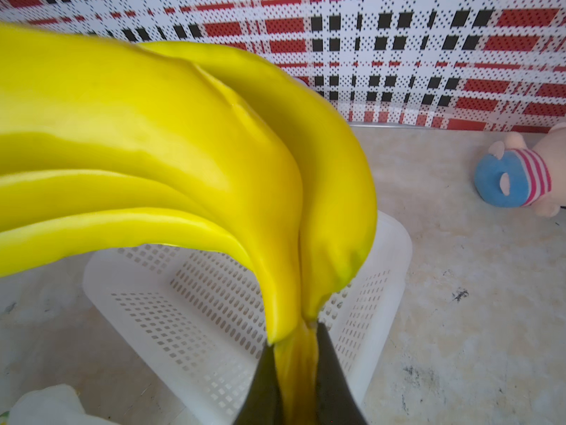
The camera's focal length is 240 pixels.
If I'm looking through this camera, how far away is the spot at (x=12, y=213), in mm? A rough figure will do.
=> 74
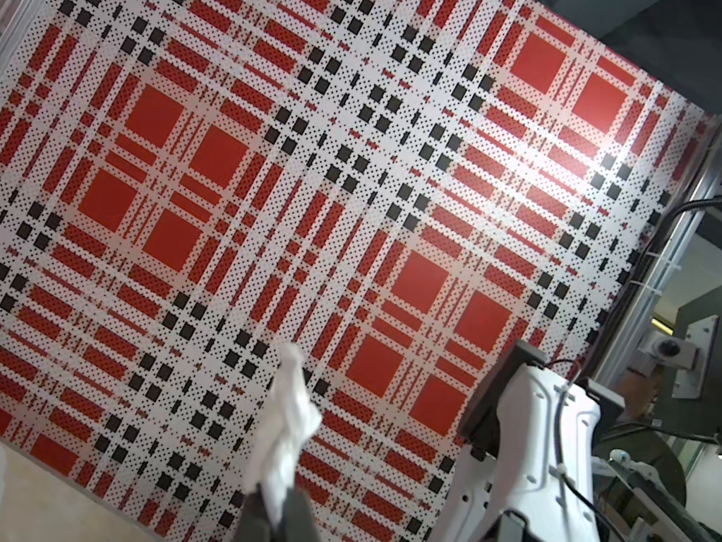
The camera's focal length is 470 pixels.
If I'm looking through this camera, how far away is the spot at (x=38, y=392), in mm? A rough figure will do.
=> 654
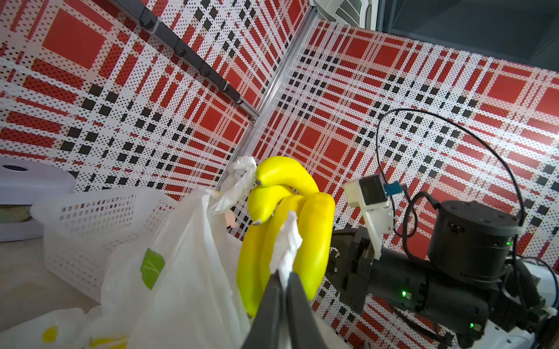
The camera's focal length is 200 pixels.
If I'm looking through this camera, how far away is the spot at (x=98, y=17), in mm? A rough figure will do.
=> 379
